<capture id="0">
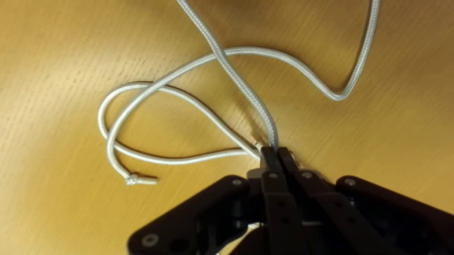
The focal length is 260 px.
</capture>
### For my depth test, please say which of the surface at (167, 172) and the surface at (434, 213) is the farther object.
surface at (167, 172)

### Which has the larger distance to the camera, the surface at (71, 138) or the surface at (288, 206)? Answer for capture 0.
surface at (71, 138)

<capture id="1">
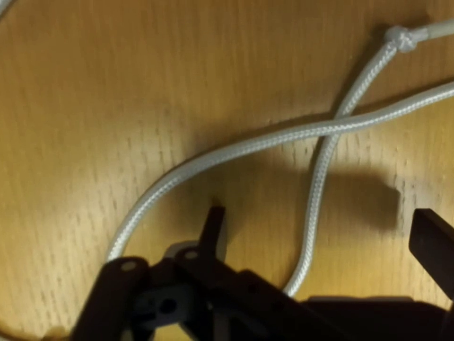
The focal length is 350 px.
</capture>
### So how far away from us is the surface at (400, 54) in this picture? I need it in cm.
14.3

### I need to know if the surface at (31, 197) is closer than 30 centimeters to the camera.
yes

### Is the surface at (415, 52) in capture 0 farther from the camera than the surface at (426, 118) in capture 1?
yes

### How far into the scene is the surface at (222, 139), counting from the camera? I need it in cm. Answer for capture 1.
15.0

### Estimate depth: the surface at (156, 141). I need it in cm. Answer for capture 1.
14.9

